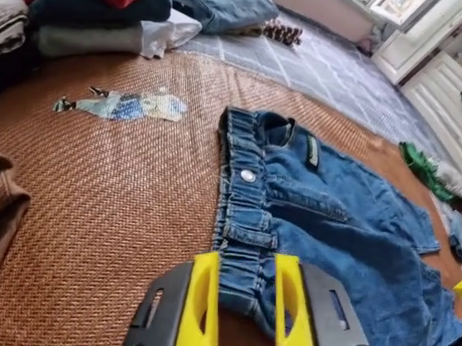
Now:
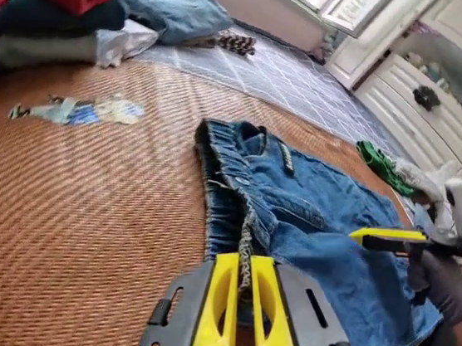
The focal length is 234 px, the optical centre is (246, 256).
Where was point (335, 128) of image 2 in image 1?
[378, 126]
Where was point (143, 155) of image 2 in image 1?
[185, 154]
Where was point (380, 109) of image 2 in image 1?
[427, 108]
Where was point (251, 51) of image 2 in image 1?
[297, 41]
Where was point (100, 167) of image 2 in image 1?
[145, 165]
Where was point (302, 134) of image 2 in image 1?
[344, 133]
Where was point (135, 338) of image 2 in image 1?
hidden
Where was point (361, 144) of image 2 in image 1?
[403, 145]
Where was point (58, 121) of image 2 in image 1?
[104, 116]
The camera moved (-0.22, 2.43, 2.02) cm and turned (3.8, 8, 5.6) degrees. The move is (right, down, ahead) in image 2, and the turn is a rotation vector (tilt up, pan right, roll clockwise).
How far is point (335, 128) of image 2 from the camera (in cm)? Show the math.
Match in image 1: (378, 126)
Lens distortion: too large to triangulate
Depth ~ 99.2 cm
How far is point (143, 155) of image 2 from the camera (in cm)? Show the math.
Match in image 1: (185, 154)
Lens distortion: too large to triangulate
Depth ~ 29.3 cm
